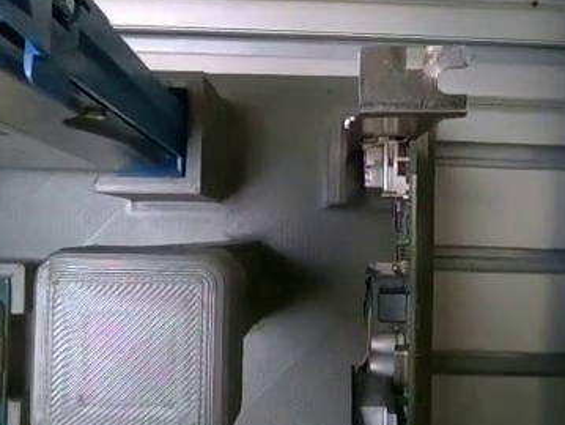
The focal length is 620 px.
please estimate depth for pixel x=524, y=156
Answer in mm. 227 millimeters or so.
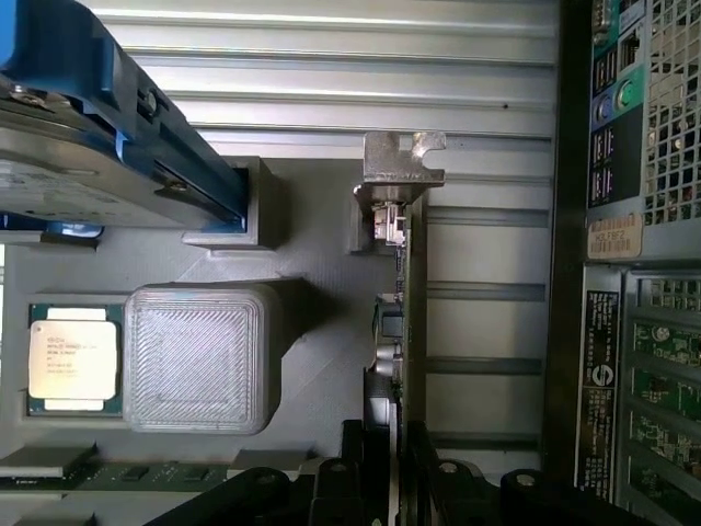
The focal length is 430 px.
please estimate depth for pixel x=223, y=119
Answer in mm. 226 millimeters or so.
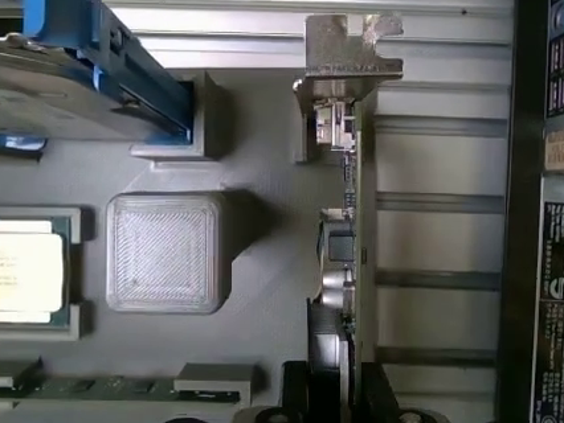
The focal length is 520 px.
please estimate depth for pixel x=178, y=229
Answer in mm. 117 millimeters or so.
